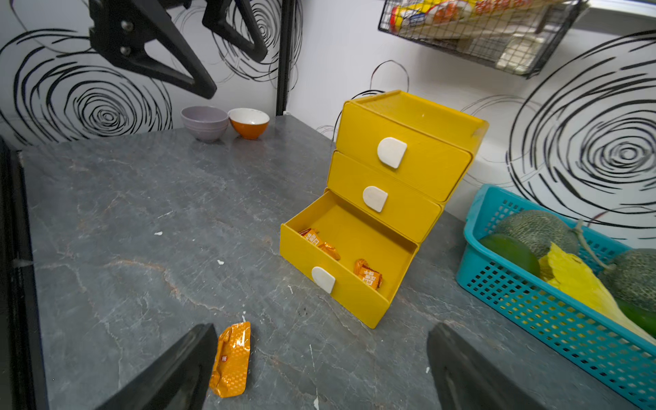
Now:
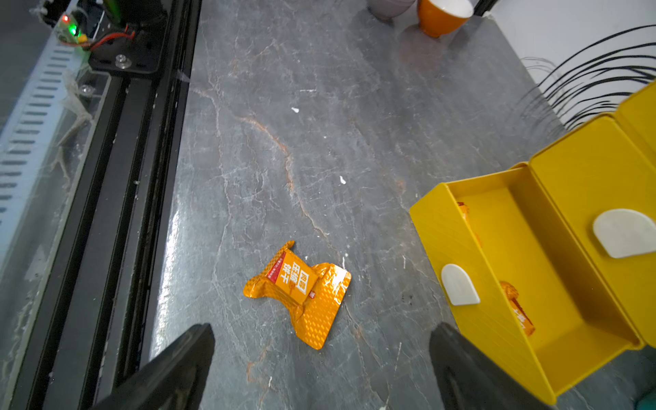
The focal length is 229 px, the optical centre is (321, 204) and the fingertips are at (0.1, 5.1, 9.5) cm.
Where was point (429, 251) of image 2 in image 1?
[304, 271]
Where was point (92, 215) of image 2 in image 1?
out of view
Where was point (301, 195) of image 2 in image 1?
[188, 293]
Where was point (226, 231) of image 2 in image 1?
[121, 365]
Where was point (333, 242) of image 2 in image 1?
[230, 310]
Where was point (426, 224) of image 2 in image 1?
[292, 255]
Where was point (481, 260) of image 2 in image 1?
[325, 255]
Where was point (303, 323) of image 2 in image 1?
[224, 384]
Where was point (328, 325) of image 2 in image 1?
[245, 369]
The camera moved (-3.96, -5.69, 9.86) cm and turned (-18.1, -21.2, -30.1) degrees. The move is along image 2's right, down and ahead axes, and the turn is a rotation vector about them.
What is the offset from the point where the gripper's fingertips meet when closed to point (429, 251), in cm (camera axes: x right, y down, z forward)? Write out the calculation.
Match in image 1: (304, 271)
Lens distortion: small
With the camera's turn undone = (304, 271) rotated by (18.1, 21.2, 30.1) degrees = (374, 205)
Disparity in x = 374 - 429 = -55 px
Pixels from centre = 374 - 321 = 53 px
Depth = (focal length * move right - pixels from centre * move ahead) / disparity = (229 * (-3.96) - 53 * 9.86) / (-55) = (-906.84 - 522.58) / (-55) = -1429.42 / (-55) = 26.0 cm
Right of the camera ≈ 12.3 cm
Down from the camera ≈ 5.0 cm
Offset = (right, down, depth) - fingertips = (12.3, 5.0, 26.0) - (0.1, 5.1, 9.5) = (12.2, -0.1, 16.5) cm
Would closing now pinch that exact spot? no
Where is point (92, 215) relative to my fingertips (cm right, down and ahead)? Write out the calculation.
Match in image 1: out of view, so can't triangulate
Depth by eye ≈ 20.9 cm
Right of the camera = (x - centre x) * depth / focal length = (92 - 321) * 20.9 / 229 = -20.9 cm
Down from the camera = (y - centre y) * depth / focal length = (215 - 204) * 20.9 / 229 = 1.0 cm
Offset = (right, down, depth) - fingertips = (-20.9, 1.0, 20.9) - (0.1, 5.1, 9.5) = (-21.0, -4.1, 11.4) cm
Would closing now pinch that exact spot? no
